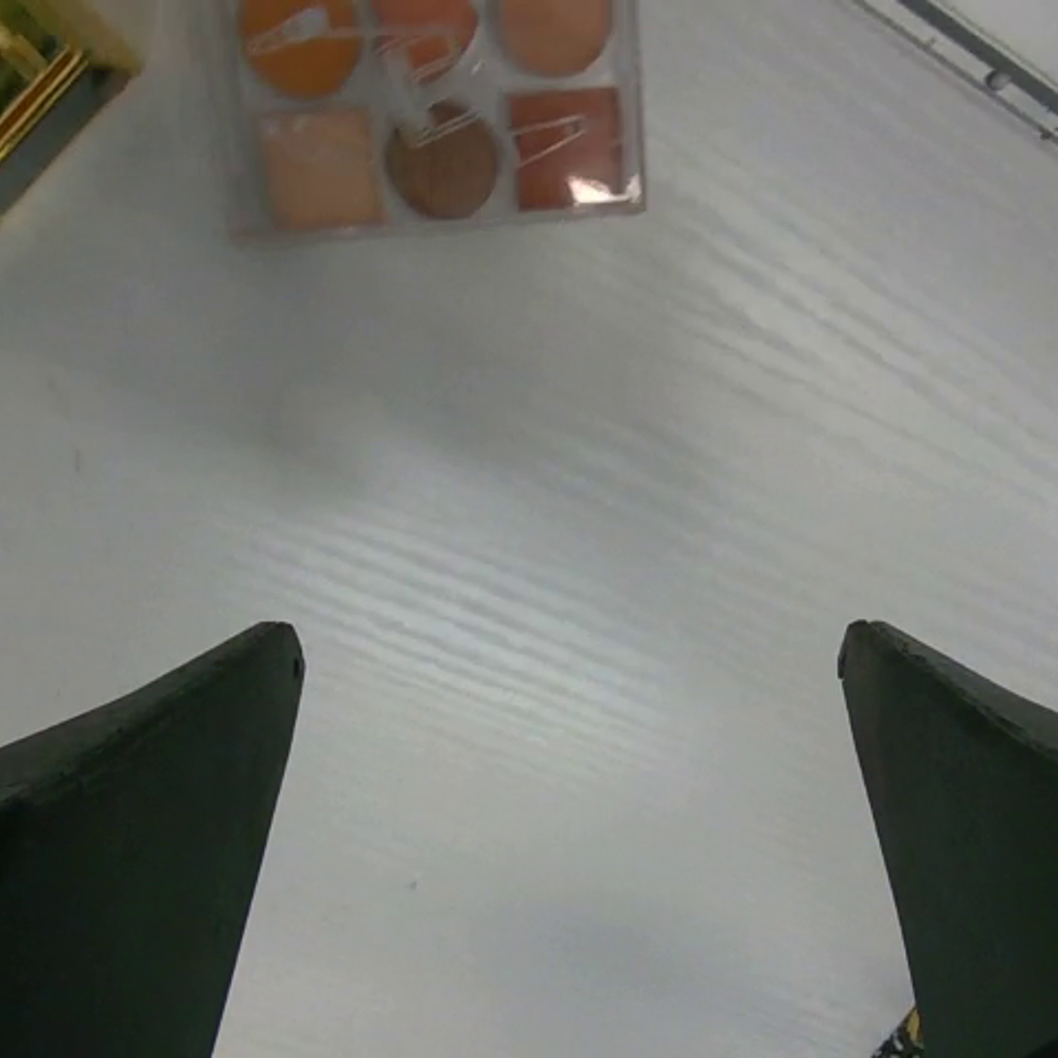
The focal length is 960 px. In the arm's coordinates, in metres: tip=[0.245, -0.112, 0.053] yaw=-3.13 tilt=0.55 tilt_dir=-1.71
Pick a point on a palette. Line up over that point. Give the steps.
Palette: pixel (422, 111)
Spot straight below the gripper: (548, 535)
Error right in the picture ≈ -0.020 m
Error up in the picture ≈ 0.078 m
Picture right, in the arm's axes = (cos(yaw), sin(yaw)) = (cos(-3.13), sin(-3.13)) = (-1.000, -0.012)
Picture up, in the arm's axes = (-sin(yaw), cos(yaw)) = (0.012, -1.000)
Move = error right × picture right + error up × picture up = -0.020 × (-1.000, -0.012) + 0.078 × (0.012, -1.000) = (0.021, -0.078) m
New position = tip + move = (0.245, -0.112) + (0.021, -0.078) = (0.266, -0.190) m
Length of the move = √(0.021² + (-0.078)²) = 0.081 m
Lined up already (within 0.02 m)? 0.081 ≥ 0.02, so no
